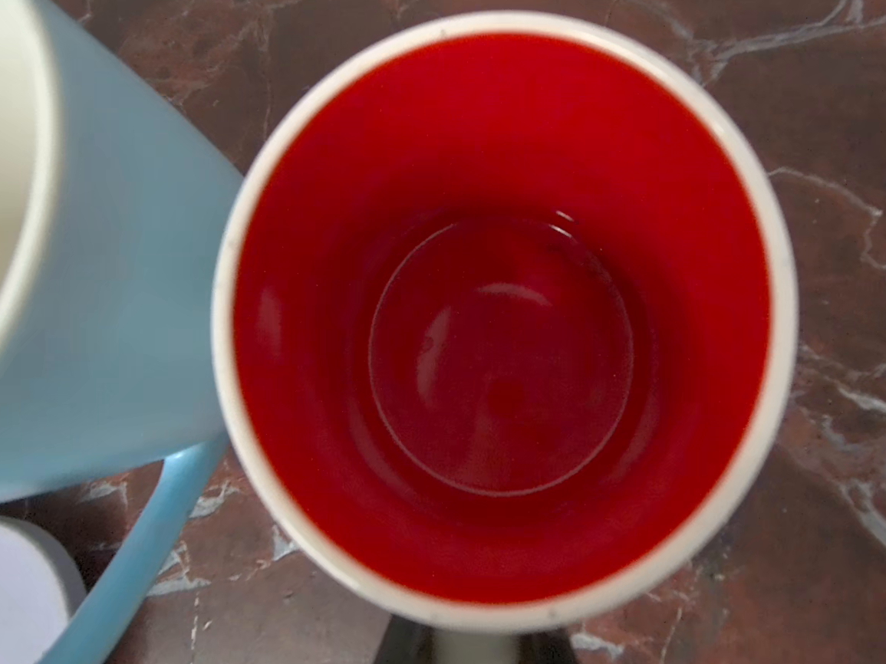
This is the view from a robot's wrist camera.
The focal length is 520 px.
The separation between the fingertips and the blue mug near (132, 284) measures 7.6 cm.
